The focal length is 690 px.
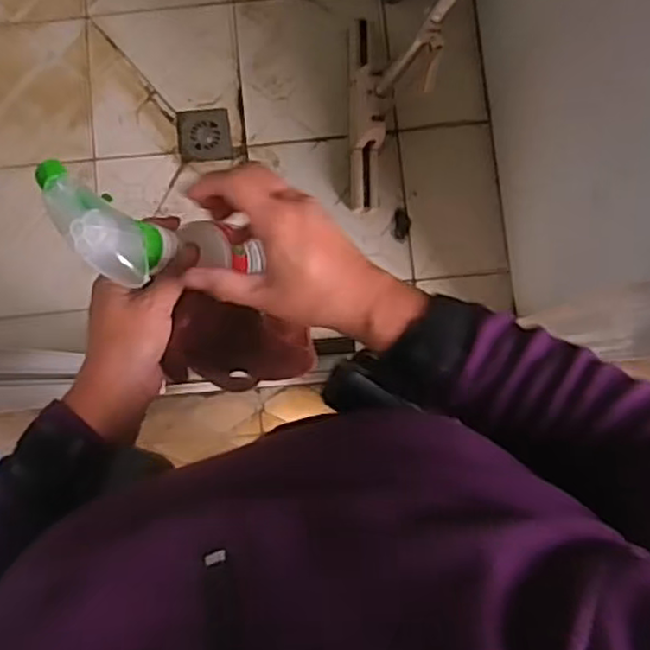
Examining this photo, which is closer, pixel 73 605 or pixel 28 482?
pixel 73 605

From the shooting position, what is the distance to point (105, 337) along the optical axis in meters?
0.425

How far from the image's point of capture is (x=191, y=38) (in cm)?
139.3

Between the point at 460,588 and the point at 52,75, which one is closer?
the point at 460,588

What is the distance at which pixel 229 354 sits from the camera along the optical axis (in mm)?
546

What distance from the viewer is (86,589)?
0.264 metres

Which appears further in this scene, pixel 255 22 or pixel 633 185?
pixel 255 22

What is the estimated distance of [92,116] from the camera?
1.374m

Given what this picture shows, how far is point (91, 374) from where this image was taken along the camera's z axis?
0.417 meters

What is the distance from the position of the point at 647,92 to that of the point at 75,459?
0.764 meters

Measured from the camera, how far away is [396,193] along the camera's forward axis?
1.363 meters

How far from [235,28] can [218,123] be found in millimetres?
203

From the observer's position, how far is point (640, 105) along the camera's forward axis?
0.840 m

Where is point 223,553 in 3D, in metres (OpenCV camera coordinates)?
(-0.039, 0.087, 0.264)

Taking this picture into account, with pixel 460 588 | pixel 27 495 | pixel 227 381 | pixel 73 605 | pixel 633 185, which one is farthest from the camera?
pixel 633 185

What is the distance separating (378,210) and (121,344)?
3.192 ft

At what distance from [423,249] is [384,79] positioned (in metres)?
0.340

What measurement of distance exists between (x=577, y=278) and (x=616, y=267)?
0.117 meters

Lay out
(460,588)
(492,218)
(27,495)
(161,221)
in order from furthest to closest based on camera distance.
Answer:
(492,218) > (161,221) > (27,495) > (460,588)

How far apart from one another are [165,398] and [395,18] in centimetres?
90.6

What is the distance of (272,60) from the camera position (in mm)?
1395

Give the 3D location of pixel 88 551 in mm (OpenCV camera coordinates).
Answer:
(-97, 92, 281)

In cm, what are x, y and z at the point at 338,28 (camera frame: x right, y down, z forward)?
(2.4, -60.3, 138.1)
